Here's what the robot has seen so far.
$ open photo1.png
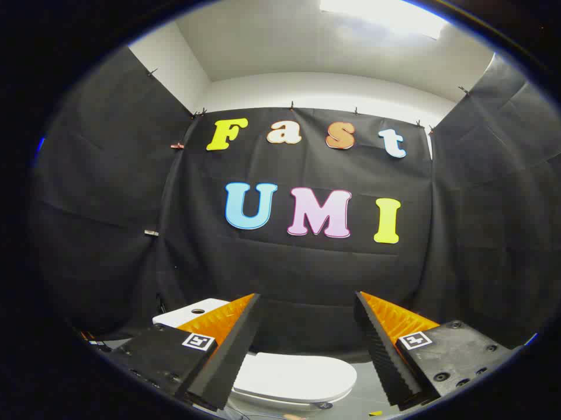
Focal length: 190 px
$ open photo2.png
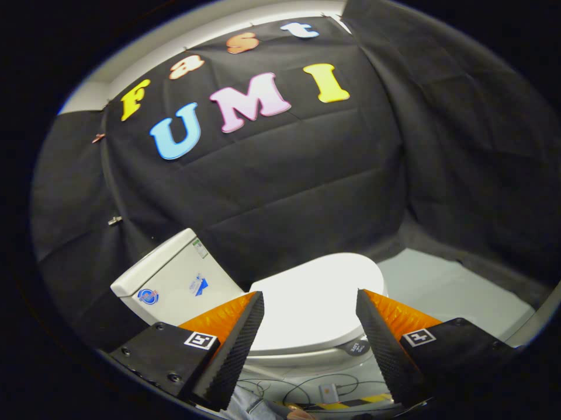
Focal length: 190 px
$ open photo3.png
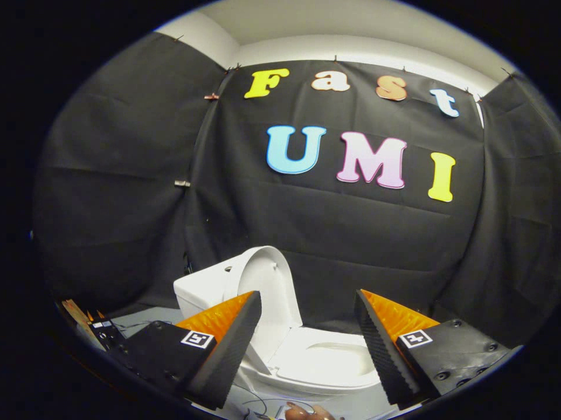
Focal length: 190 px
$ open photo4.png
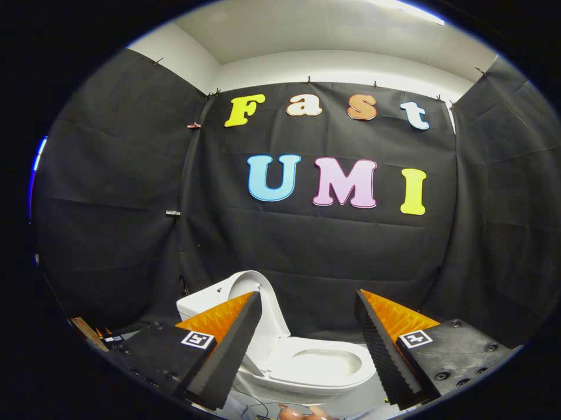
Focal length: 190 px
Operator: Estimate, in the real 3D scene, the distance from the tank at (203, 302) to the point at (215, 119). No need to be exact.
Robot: A straight line from the tank at (203, 302) to the point at (215, 119) would be 1.6 m long.
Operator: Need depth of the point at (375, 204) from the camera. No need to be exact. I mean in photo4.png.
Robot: The distance between the lens and the point at (375, 204) is 0.9 m.
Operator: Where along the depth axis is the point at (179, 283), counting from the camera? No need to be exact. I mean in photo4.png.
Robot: The point at (179, 283) is at a depth of 1.1 m.
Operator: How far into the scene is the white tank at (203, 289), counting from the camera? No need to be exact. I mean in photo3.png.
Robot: Seen from the camera, the white tank at (203, 289) lies at a depth of 0.3 m.
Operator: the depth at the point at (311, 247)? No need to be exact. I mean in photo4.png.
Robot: The depth of the point at (311, 247) is 0.9 m.
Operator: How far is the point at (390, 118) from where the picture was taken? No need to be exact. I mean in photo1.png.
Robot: Seen from the camera, the point at (390, 118) lies at a depth of 1.3 m.
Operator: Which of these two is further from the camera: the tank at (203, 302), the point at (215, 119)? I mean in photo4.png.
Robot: Measured from the camera, the farther of the tank at (203, 302) and the point at (215, 119) is the point at (215, 119).
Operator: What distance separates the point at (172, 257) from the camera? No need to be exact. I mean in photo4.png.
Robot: From where the picture was taken, the point at (172, 257) is about 1.1 m away.
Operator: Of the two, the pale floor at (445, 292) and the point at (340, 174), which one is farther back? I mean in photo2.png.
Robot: Of the pair the pale floor at (445, 292) and the point at (340, 174), the one farther out is the point at (340, 174).
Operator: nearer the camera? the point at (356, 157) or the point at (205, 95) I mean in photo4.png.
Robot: Out of the point at (356, 157) and the point at (205, 95), closest to the camera is the point at (356, 157).
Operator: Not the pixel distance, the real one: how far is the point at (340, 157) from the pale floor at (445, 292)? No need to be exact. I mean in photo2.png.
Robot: The distance from the point at (340, 157) to the pale floor at (445, 292) is 0.7 m.
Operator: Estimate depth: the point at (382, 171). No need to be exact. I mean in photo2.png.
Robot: Measured from the camera, the point at (382, 171) is 0.8 m away.
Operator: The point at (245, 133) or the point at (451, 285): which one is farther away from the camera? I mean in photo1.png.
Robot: Ranking the point at (245, 133) and the point at (451, 285) by depth, the farther comes out as the point at (245, 133).
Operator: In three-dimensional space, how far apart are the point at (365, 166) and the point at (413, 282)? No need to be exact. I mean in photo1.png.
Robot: A string stretched from the point at (365, 166) to the point at (413, 282) would measure 0.9 m.
